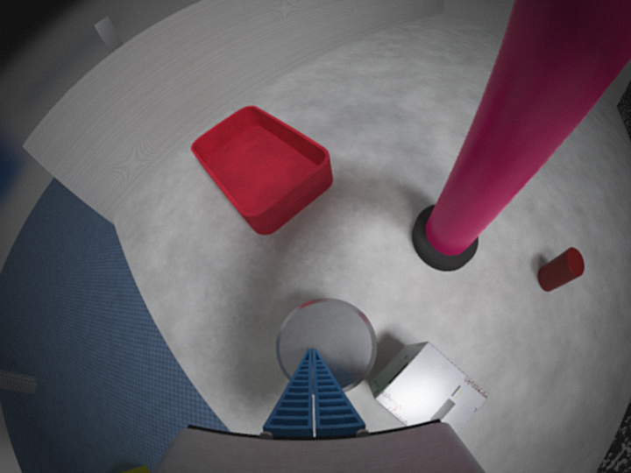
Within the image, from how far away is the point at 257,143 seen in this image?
0.430 meters

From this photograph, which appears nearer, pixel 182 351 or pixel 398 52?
pixel 182 351

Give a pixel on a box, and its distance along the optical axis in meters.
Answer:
[427, 388], 0.149 meters

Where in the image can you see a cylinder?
(561,270)

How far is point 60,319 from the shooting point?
1.107 meters

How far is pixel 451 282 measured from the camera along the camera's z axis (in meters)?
0.269

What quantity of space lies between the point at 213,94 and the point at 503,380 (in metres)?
0.714

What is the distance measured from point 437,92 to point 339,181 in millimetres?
350

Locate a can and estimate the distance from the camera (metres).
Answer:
[331, 338], 0.164 metres

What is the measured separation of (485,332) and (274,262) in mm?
283

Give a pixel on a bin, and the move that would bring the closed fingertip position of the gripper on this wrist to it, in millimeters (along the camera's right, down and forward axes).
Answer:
(264, 166), offset (-83, -196, 240)

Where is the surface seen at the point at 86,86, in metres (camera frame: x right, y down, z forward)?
(-0.396, -0.260, 0.237)

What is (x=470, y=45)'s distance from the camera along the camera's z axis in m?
0.579

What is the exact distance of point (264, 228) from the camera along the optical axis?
1.058ft

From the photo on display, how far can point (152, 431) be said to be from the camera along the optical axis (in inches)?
29.47

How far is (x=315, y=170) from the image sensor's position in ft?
1.022

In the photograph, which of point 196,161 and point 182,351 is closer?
point 182,351

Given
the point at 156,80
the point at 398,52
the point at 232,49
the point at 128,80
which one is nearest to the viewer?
the point at 128,80

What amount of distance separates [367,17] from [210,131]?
2.218 ft

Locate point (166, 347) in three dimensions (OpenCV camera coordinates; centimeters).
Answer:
(-70.6, 52.7, 94.7)

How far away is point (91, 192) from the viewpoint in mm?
356
